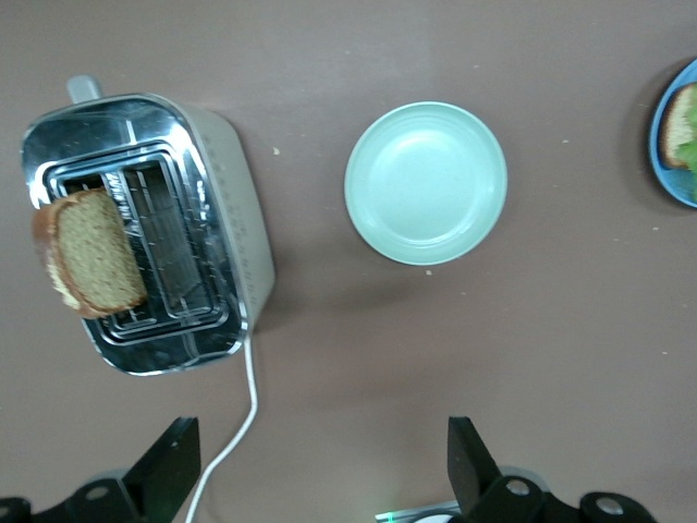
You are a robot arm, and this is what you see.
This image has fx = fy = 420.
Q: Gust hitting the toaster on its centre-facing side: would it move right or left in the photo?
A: Left.
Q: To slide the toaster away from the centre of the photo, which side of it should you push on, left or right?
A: Right.
